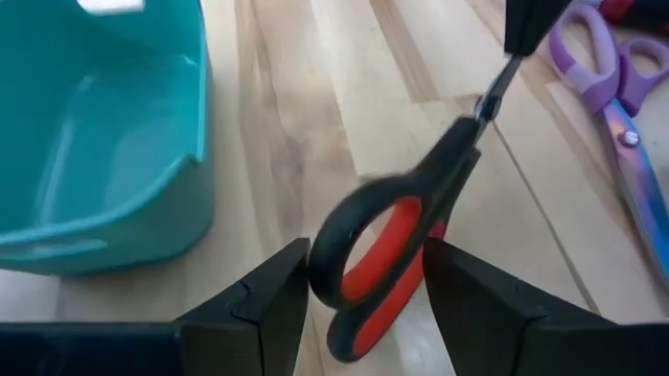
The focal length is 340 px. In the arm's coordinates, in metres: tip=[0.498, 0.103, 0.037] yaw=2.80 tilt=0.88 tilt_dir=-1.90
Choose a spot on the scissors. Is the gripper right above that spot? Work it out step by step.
Scissors: at (390, 247)
Where the gripper would land: (368, 250)
Gap right in the picture ≈ 0.007 m
Gap up in the picture ≈ -0.001 m
Picture right, in the arm's axes = (cos(yaw), sin(yaw)) = (cos(2.80), sin(2.80)) = (-0.942, 0.335)
Picture up, in the arm's axes = (-sin(yaw), cos(yaw)) = (-0.335, -0.942)
Move = gap right × picture right + gap up × picture up = 0.007 × (-0.942, 0.335) + (-0.001) × (-0.335, -0.942) = (-0.006, 0.003) m
Goal = tip + move = (0.498, 0.103) + (-0.006, 0.003) = (0.492, 0.106) m
Distance to move = √((-0.006)² + 0.003²) = 0.007 m
Lined up (within 0.02 m)? 0.007 < 0.02, so yes
